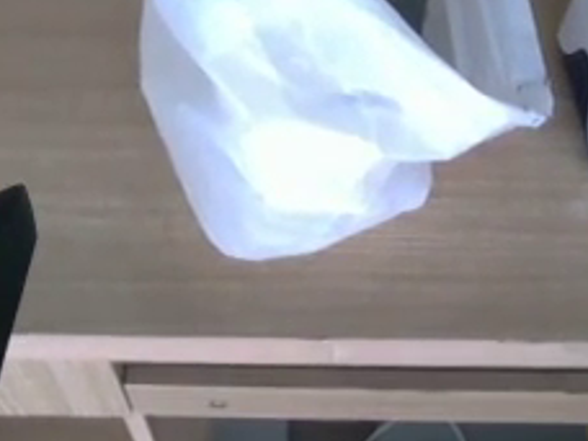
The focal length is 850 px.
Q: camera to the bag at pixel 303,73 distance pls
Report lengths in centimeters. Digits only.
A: 34.2
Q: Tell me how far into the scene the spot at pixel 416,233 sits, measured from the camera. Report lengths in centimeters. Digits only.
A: 45.3
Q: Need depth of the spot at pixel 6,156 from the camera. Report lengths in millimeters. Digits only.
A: 475
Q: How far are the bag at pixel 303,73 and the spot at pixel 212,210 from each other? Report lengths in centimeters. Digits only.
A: 8.3
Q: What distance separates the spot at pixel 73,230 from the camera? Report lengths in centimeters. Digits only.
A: 44.7
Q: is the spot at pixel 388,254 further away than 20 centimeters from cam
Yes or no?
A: Yes.
